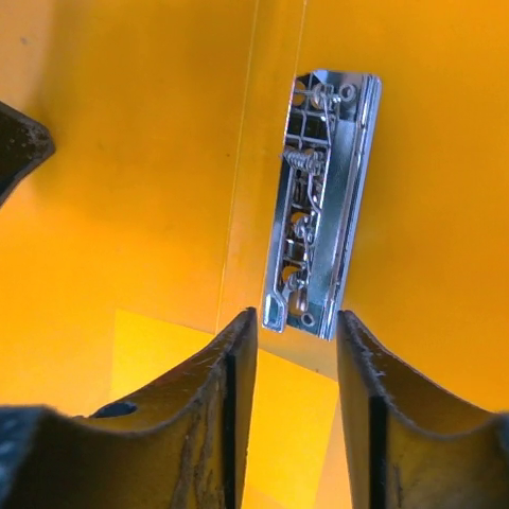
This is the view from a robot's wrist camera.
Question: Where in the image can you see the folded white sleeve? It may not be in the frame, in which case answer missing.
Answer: missing

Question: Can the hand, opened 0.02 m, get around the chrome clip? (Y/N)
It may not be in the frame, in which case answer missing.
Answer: N

